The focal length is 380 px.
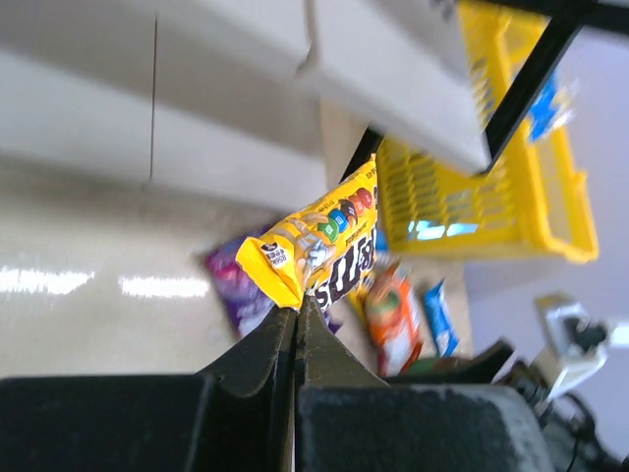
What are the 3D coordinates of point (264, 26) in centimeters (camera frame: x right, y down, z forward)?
(-2.6, -10.0, 17.8)

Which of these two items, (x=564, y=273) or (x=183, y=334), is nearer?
(x=183, y=334)

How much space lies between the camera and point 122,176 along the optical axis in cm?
32.3

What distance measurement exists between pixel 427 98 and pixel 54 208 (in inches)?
12.13

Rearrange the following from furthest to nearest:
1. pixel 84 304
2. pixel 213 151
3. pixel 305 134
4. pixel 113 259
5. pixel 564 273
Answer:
1. pixel 564 273
2. pixel 305 134
3. pixel 213 151
4. pixel 113 259
5. pixel 84 304

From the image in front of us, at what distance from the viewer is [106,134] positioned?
0.318 metres

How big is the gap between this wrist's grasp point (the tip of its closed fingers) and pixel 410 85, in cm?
20.4

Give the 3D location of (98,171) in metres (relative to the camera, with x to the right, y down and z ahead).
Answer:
(-0.182, -0.055, 0.310)

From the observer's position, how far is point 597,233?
0.695 metres

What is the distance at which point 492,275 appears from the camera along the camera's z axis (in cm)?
81.7

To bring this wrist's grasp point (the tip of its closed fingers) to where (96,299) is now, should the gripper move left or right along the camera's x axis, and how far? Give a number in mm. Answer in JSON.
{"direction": "left", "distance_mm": 176}

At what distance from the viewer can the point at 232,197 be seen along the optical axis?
397 millimetres

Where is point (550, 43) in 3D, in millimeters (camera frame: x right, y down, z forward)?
(207, -176, 341)

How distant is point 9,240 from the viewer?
27.9 cm

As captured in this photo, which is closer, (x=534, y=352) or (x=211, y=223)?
(x=211, y=223)

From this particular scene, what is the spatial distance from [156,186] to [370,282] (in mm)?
309

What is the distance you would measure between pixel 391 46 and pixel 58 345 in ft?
1.093

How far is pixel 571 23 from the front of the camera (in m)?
0.327

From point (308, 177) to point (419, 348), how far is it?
12.03 inches

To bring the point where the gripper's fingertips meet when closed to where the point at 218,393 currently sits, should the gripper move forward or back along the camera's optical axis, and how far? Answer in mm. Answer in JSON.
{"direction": "back", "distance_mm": 108}

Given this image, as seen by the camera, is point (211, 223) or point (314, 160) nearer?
point (211, 223)

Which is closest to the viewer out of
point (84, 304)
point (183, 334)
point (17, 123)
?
point (17, 123)

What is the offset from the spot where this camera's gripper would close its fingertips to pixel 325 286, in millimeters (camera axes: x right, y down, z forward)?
(10, -6, 5)

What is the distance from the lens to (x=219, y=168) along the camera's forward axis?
0.392 meters

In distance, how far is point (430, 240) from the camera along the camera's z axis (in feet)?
1.813

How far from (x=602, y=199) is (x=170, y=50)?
29.45 inches

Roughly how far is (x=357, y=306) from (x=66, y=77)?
1.311ft
